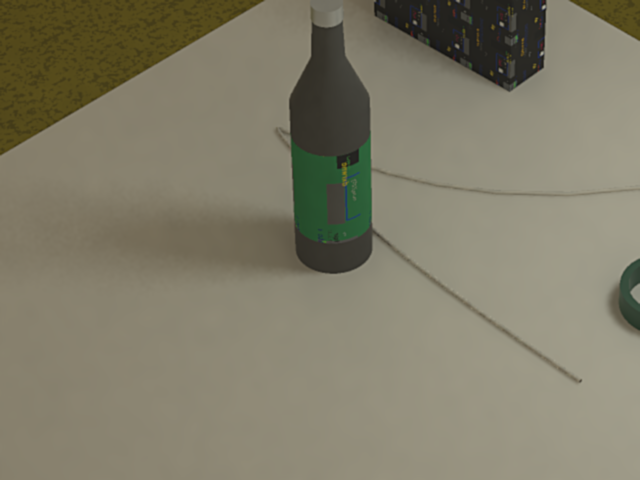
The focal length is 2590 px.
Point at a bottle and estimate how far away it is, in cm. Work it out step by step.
Pixel: (331, 152)
Edge pixels: (290, 138), (370, 135)
Size in the image = sqrt((370 - 290)**2 + (138 - 135)**2) = 80 px
Physical size ~ 7.5 cm
Depth = focal length * physical size / size in the image = 2590 * 7.5 / 80 = 242.8 cm
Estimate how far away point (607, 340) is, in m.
2.44
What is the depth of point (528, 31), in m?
2.68
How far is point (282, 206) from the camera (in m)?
2.59
